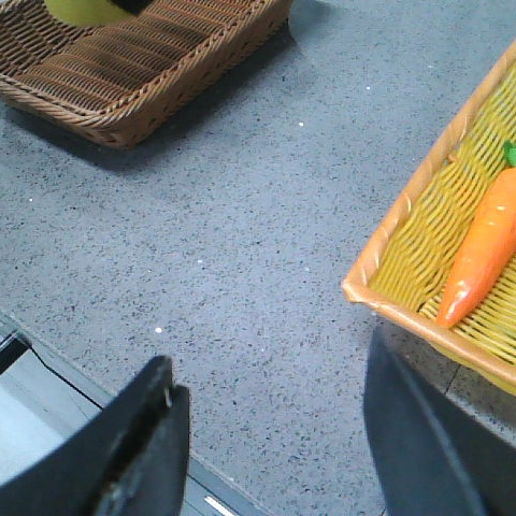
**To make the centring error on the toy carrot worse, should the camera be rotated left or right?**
left

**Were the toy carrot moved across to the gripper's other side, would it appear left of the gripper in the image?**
yes

